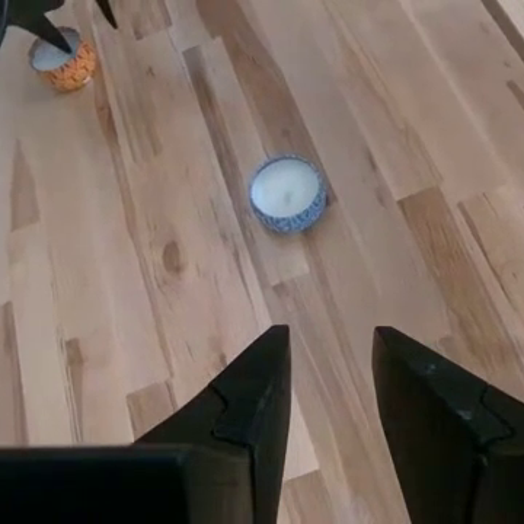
Tell me how wide the small round candle cup at pixel (287, 187) is.
a. 41 mm b. 62 mm
b
I'd like the distance from the camera to the small round candle cup at pixel (287, 187).
a. 388 mm b. 184 mm c. 87 mm
a
